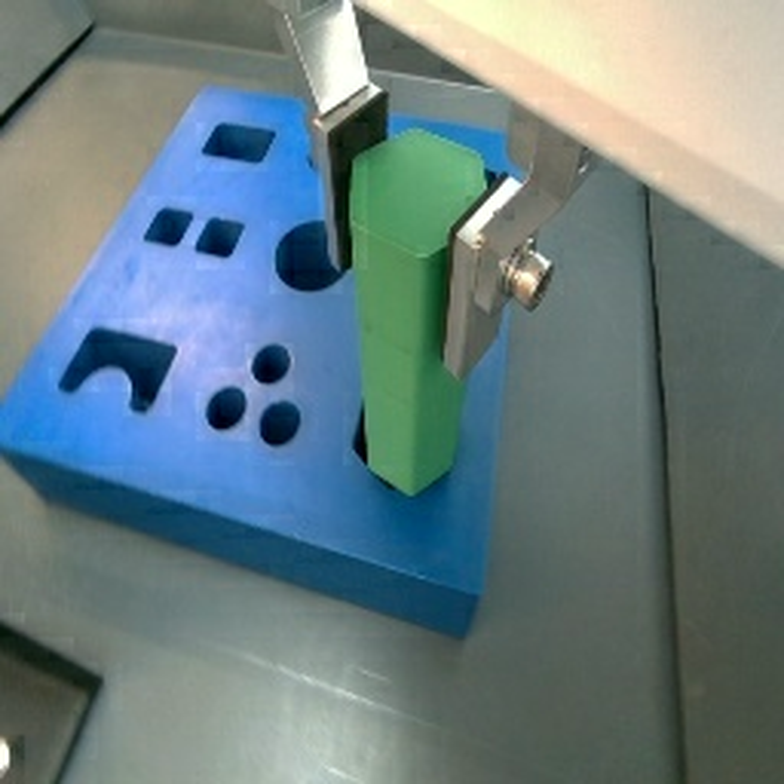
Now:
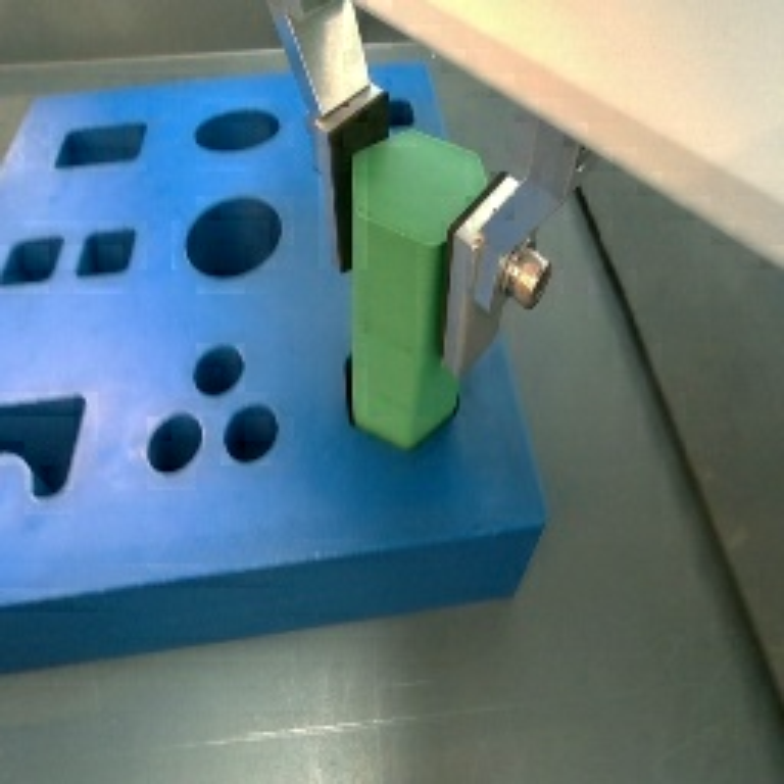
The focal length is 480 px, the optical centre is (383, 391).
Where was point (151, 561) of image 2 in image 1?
[189, 489]
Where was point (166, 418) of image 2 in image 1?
[225, 386]
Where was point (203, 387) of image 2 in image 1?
[257, 372]
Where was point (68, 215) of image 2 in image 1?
[201, 197]
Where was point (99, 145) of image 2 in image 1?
[239, 139]
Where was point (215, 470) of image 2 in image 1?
[248, 441]
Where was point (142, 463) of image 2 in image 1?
[200, 414]
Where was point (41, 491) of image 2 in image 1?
[136, 406]
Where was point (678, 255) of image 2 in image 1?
[716, 405]
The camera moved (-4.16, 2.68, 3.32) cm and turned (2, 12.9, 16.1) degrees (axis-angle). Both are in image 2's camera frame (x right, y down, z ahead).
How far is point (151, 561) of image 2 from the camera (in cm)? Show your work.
Same point in image 1: (189, 489)
Lens distortion: small, but non-square pixels can throw off triangulation
Depth ≈ 15.0 cm
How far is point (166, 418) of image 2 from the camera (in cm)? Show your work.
Same point in image 1: (225, 386)
Lens distortion: small
Corrected for the turn = (225, 386) rotated by (-2, -12.9, -16.1) degrees = (102, 468)
Disparity in x = 102 - 166 = -64 px
Pixels from centre = 102 - 383 = -281 px
Depth = (focal length · move right - pixels from centre · move ahead) / disparity = (480 · (-4.16) - (-281) · 3.32) / (-64) = (-1996.8 - (-932.92)) / (-64) = -1063.88 / (-64) = 16.6 cm
